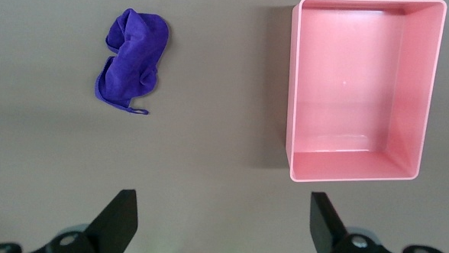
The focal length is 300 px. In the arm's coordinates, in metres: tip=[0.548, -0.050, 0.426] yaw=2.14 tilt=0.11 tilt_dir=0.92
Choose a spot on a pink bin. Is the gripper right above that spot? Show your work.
Pink bin: pixel (292, 89)
Where the gripper would land: (230, 73)
Gap right in the image ~ 0.111 m
Gap up in the image ~ -0.021 m
Image right, in the arm's axes = (cos(yaw), sin(yaw)) = (cos(2.14), sin(2.14)) = (-0.539, 0.842)
Image up, in the arm's axes = (-sin(yaw), cos(yaw)) = (-0.842, -0.539)
Move = gap right * image right + gap up * image up = 0.111 * (-0.539, 0.842) + (-0.021) * (-0.842, -0.539) = (-0.042, 0.105) m
Goal = tip + move = (0.548, -0.050) + (-0.042, 0.105) = (0.506, 0.055) m
Length of the move = sqrt((-0.042)**2 + 0.105**2) = 0.113 m
Lined up (within 0.02 m)? 0.113 >= 0.02, so no
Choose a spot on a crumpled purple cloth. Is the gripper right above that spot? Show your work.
Crumpled purple cloth: pixel (130, 63)
Where the gripper would land: (230, 73)
Gap right in the image ~ -0.171 m
Gap up in the image ~ 0.031 m
Image right, in the arm's axes = (cos(yaw), sin(yaw)) = (cos(2.14), sin(2.14)) = (-0.539, 0.842)
Image up, in the arm's axes = (-sin(yaw), cos(yaw)) = (-0.842, -0.539)
Move = gap right * image right + gap up * image up = -0.171 * (-0.539, 0.842) + 0.031 * (-0.842, -0.539) = (0.066, -0.161) m
Goal = tip + move = (0.548, -0.050) + (0.066, -0.161) = (0.614, -0.211) m
Length of the move = sqrt(0.066**2 + (-0.161)**2) = 0.174 m
Lined up (within 0.02 m)? 0.174 >= 0.02, so no
